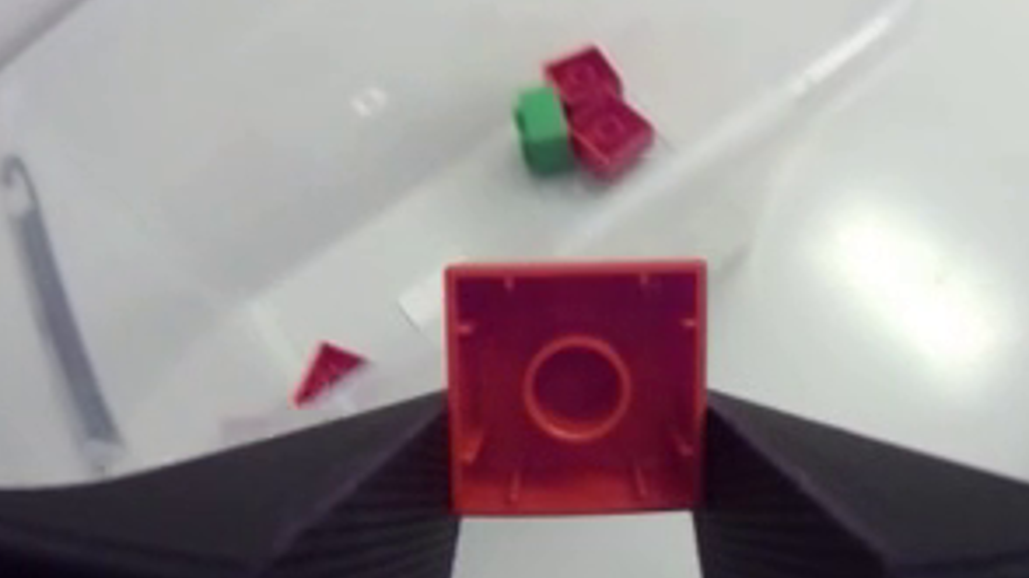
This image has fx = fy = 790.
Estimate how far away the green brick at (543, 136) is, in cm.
38.6
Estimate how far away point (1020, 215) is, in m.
0.376
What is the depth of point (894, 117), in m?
0.411
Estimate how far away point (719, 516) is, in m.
0.087
